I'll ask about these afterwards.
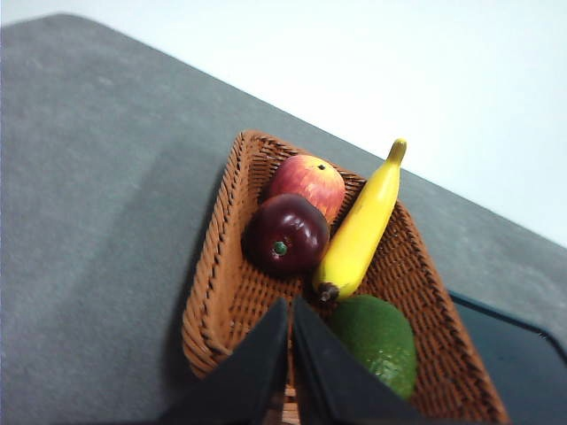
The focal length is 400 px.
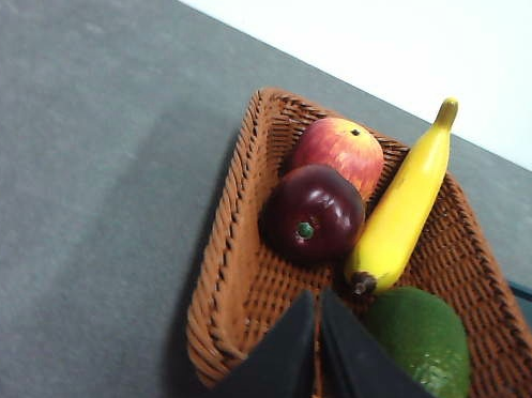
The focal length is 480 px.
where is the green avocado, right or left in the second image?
right
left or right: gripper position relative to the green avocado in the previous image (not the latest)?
left
